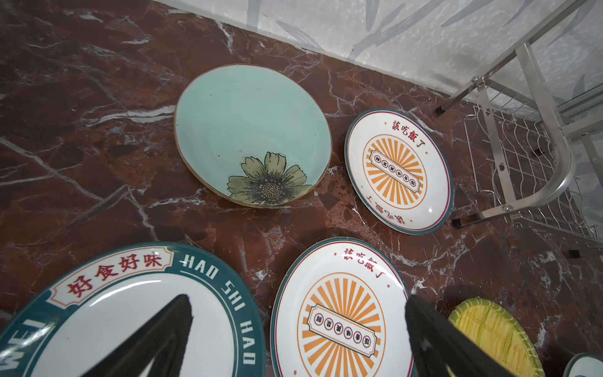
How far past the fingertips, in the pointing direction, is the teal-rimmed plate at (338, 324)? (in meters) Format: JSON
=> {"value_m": 0.090}
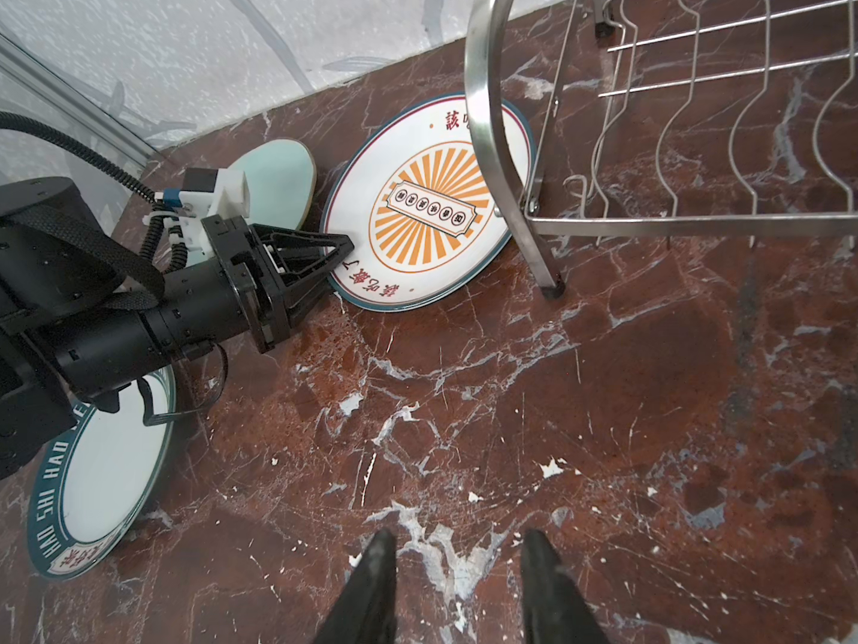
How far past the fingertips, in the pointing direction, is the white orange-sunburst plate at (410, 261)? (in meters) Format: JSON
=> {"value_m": 0.256}
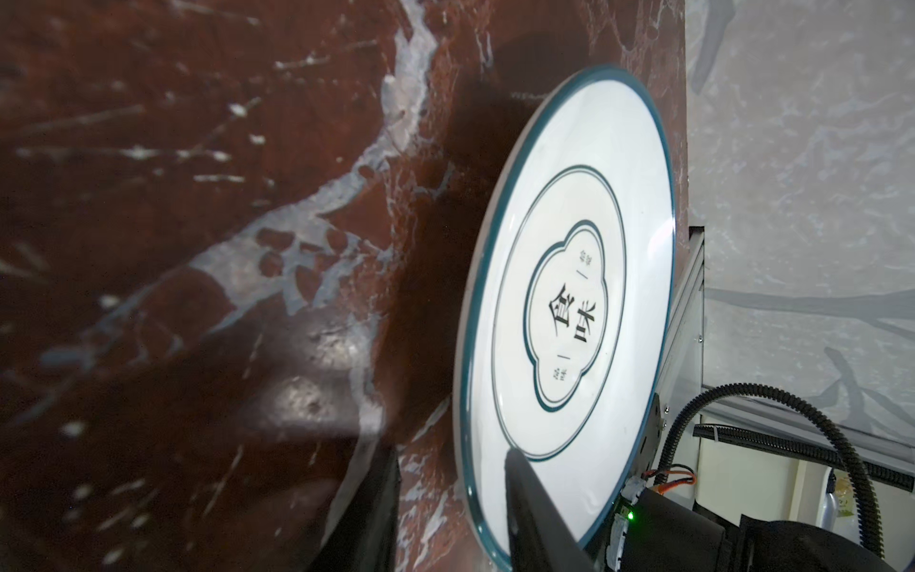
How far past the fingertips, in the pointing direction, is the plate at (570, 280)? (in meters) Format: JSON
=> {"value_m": 0.076}
